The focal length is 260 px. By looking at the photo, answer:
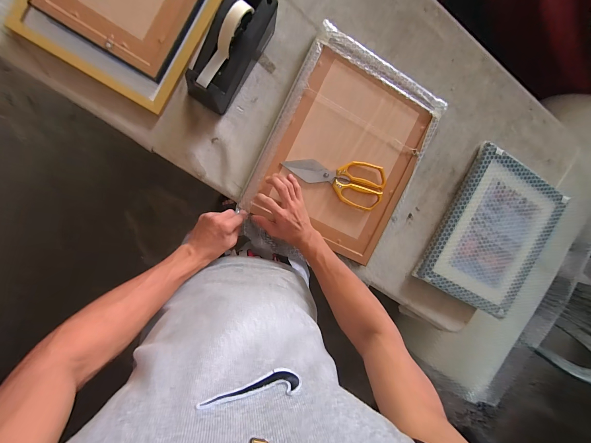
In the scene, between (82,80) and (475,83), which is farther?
(475,83)

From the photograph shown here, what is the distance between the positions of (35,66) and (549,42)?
4.529 ft

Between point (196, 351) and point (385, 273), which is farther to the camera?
point (385, 273)

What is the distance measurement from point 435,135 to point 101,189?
1486mm

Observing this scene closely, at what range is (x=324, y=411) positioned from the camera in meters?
0.188

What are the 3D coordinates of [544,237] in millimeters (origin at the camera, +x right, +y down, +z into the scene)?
(661, 43, 684)

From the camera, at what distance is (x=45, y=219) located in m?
1.397

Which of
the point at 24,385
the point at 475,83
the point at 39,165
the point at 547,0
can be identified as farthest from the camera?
the point at 39,165

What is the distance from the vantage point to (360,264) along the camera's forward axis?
1.957ft

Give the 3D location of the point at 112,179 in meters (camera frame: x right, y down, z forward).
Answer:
(-0.919, -0.209, 1.294)

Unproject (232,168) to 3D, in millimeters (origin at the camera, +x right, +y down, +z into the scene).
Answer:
(-132, -111, 535)

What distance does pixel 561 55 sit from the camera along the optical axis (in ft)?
2.712

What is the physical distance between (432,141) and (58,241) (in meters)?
1.913

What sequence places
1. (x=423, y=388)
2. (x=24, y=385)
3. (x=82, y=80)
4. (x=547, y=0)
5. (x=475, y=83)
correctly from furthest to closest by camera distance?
(x=547, y=0) → (x=475, y=83) → (x=82, y=80) → (x=423, y=388) → (x=24, y=385)

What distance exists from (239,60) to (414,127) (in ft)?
1.292

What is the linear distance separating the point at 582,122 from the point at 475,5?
0.579m

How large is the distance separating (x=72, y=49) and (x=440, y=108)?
73.0 centimetres

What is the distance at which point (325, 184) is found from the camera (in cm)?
55.9

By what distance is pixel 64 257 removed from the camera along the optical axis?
1501mm

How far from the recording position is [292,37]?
1.742 ft

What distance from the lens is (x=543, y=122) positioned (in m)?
0.654

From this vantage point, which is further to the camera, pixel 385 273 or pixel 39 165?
pixel 39 165

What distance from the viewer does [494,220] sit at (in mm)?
641
